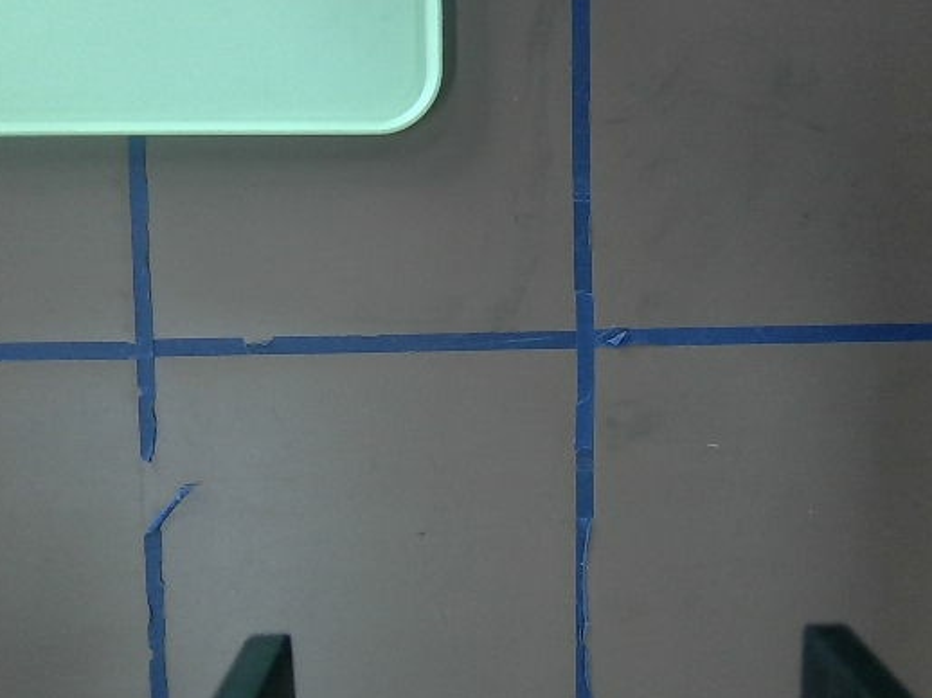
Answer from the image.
fingers to the rectangular mint-green tray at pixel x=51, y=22 how far
No need to be exact. Use a full sentence. Measured at the fingertips, my distance to the rectangular mint-green tray is 0.44 meters.
